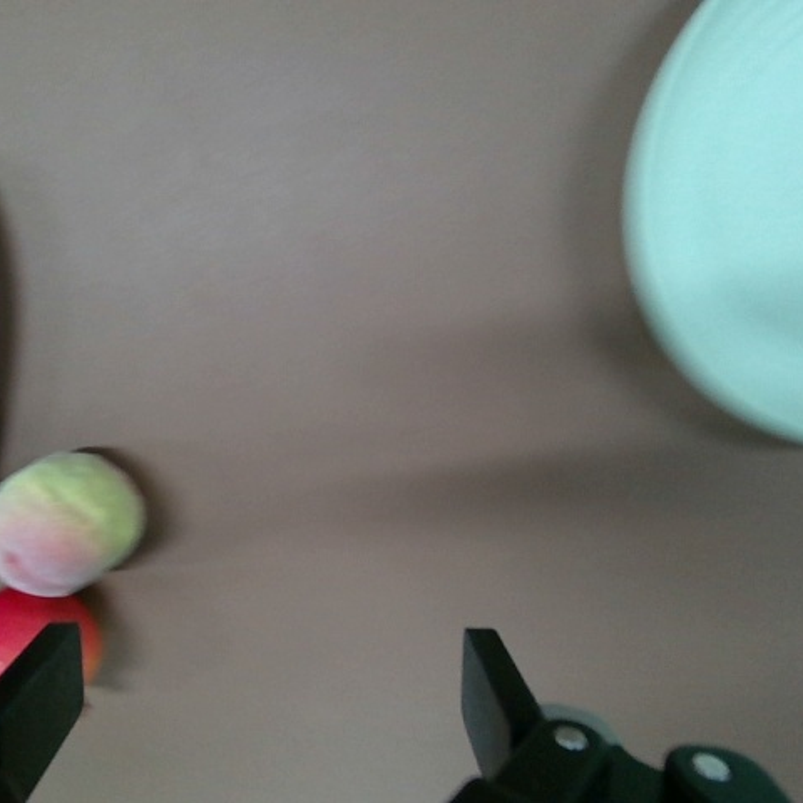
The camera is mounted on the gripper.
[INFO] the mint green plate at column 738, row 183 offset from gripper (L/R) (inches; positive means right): +7.6
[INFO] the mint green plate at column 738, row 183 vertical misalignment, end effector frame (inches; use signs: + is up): +5.5
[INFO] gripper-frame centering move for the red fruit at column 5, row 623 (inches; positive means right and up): (-6.3, -3.3)
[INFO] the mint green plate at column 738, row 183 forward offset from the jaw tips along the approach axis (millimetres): 127
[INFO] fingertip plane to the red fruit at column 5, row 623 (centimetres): 18.4
